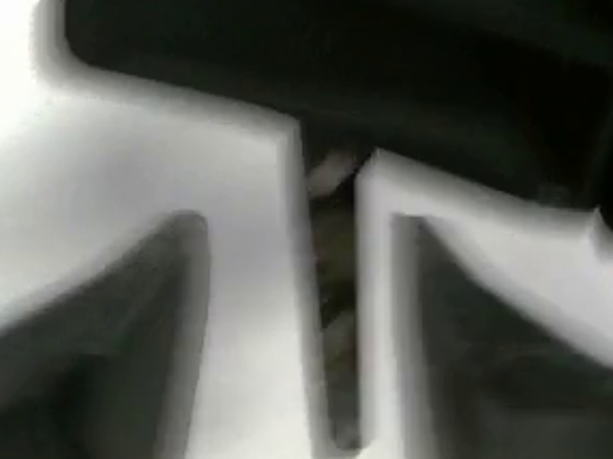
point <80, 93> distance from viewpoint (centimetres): 29.6
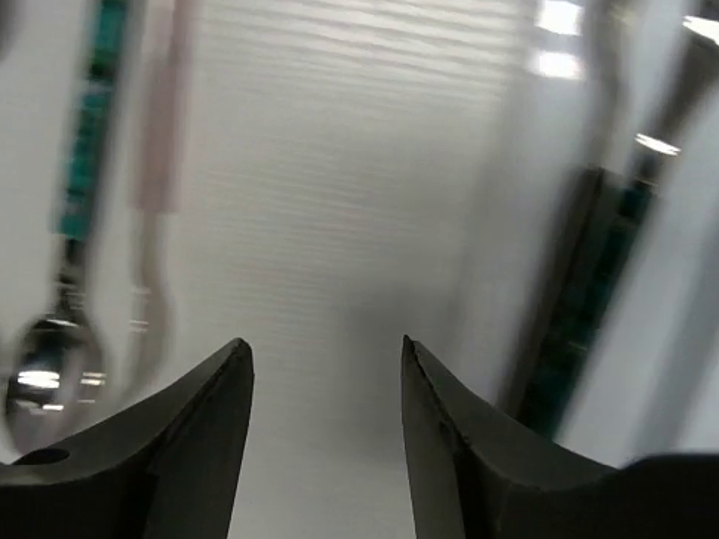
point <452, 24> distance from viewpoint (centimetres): 20.0
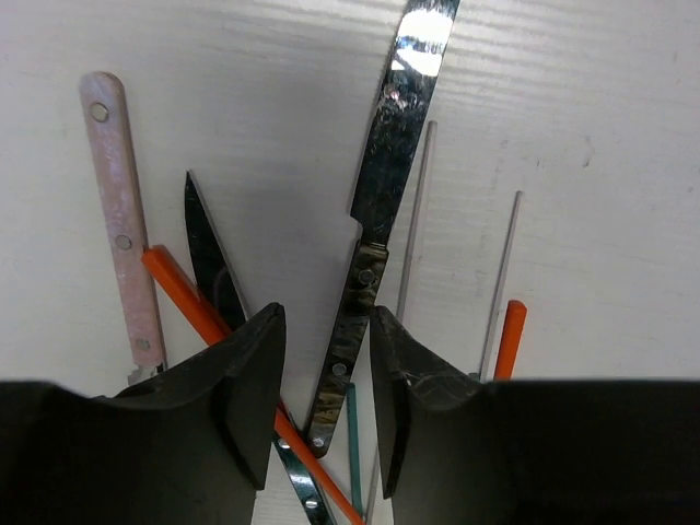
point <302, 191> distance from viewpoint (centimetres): 15.7
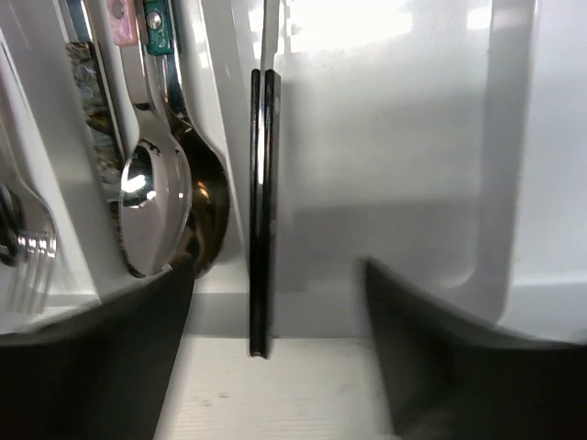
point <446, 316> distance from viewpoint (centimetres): 8.6
